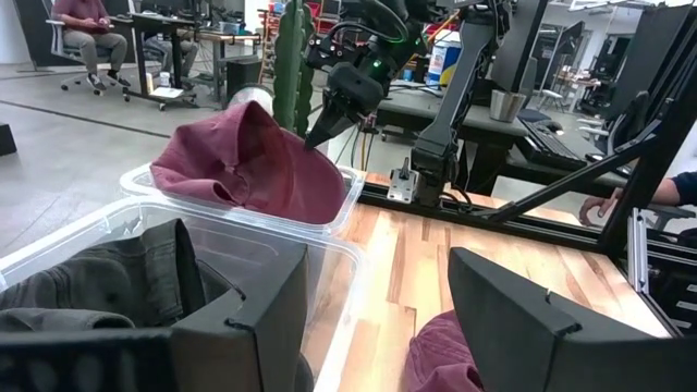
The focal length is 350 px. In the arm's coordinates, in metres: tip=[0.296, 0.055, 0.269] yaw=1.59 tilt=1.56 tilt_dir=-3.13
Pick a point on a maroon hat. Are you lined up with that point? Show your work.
Maroon hat: pixel (233, 161)
Going straight down, the gripper lands: below the image
Offset right in the image ≈ -0.140 m
Offset up in the image ≈ 0.306 m
Image right, in the arm's axes = (cos(yaw), sin(yaw)) = (cos(1.59), sin(1.59)) = (-0.019, 1.000)
Image up, in the arm's axes = (-sin(yaw), cos(yaw)) = (-1.000, -0.019)
Move = offset right * image right + offset up * image up = -0.140 * (-0.019, 1.000) + 0.306 * (-1.000, -0.019) = (-0.303, -0.146) m
Target = tip + move = (0.296, 0.055) + (-0.303, -0.146) = (-0.007, -0.091) m
Distance to move = sqrt((-0.303)^2 + (-0.146)^2) = 0.336 m
Lined up (within 0.02 m)? 0.336 >= 0.02, so no
